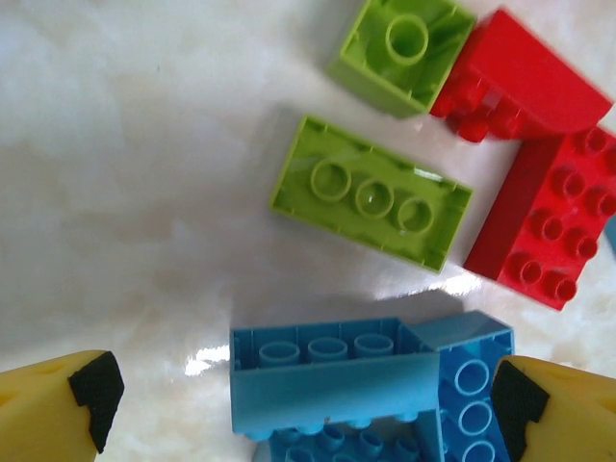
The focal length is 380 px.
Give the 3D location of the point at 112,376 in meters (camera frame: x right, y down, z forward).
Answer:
(-0.047, 0.035, 0.092)

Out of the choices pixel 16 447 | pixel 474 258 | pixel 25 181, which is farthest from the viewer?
pixel 474 258

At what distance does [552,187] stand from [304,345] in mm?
102

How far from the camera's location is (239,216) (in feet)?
0.424

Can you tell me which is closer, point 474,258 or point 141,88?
point 141,88

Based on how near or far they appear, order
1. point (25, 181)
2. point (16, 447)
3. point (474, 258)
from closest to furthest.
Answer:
point (16, 447)
point (25, 181)
point (474, 258)

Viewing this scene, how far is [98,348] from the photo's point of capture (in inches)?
5.00

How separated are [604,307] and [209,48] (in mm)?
190

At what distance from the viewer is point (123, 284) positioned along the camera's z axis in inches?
4.94

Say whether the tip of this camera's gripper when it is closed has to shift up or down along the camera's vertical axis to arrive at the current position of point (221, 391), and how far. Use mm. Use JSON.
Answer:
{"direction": "down", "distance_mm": 23}

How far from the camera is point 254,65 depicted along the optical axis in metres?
0.123

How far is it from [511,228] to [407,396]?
68mm

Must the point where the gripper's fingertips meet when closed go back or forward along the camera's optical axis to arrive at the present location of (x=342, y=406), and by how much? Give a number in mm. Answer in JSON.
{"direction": "forward", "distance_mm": 22}

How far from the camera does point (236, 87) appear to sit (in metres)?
0.123

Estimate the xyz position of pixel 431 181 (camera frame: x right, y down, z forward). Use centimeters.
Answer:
(4.6, -1.8, 13.2)

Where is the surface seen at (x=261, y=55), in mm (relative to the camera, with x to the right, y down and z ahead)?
(-13, -58, 123)

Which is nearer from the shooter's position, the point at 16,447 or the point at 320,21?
the point at 16,447

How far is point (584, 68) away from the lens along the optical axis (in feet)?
0.476

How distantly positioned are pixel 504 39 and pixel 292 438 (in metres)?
0.143

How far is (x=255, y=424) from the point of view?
0.373 feet

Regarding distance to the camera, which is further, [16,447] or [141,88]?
[141,88]

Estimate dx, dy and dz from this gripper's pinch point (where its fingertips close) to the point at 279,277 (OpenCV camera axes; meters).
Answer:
(-0.009, -0.019, 0.041)

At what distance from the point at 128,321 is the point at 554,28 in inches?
7.39

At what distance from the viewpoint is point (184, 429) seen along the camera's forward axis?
137mm

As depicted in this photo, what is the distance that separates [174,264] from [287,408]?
0.194 ft

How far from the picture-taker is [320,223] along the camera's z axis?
0.126 meters

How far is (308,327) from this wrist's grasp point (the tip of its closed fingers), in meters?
0.044
